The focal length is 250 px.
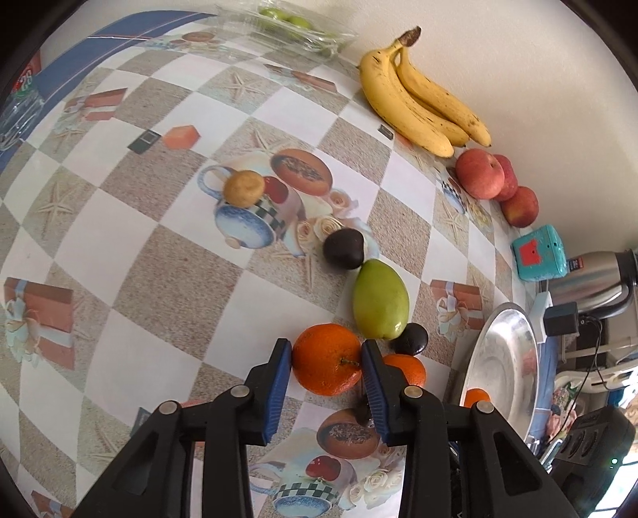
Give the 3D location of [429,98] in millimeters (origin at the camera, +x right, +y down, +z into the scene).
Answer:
(143, -247, 241)

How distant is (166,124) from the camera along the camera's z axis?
14.1 cm

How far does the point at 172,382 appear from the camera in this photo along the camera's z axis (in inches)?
4.47

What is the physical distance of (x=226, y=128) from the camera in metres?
0.162

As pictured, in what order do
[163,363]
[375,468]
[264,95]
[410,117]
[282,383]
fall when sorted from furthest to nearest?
[410,117]
[264,95]
[375,468]
[163,363]
[282,383]

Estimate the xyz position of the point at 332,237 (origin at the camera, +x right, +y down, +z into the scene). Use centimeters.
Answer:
(0.6, -2.9, 16.1)

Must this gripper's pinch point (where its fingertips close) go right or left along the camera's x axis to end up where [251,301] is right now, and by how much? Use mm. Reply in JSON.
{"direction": "left", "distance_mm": 44}

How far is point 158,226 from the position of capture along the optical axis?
12.9cm

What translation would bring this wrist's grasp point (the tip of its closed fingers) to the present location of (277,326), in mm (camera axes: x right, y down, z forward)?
(-28, -6, 18)

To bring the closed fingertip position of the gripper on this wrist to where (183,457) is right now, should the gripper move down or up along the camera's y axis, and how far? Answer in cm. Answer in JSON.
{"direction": "down", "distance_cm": 2.1}

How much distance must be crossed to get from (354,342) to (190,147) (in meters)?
0.181

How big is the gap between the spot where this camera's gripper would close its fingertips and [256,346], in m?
0.042

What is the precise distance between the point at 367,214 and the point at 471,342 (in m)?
0.173

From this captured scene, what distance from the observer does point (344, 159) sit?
0.201 meters

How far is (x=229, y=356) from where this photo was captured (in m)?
0.132

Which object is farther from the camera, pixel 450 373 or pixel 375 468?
pixel 450 373

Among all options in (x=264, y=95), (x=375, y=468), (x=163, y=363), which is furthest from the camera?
(x=264, y=95)

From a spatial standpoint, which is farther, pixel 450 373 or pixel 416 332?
pixel 450 373

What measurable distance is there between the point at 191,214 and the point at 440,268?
0.219 m

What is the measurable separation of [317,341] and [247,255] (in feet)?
0.238

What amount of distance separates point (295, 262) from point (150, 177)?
0.412 ft

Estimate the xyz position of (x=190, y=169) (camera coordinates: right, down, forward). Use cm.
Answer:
(-9.6, -8.1, 14.5)

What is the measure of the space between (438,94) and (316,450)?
41.0 cm

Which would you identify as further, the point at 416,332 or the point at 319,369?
the point at 416,332

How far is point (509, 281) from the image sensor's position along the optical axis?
0.291 m

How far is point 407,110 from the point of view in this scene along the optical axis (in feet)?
0.742

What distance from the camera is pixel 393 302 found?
0.478 ft
